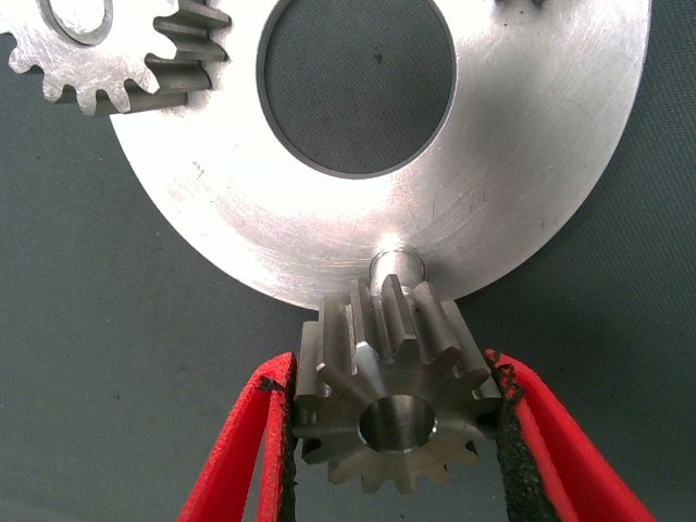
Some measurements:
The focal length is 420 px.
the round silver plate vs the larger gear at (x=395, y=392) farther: round silver plate
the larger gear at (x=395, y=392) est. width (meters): 0.039
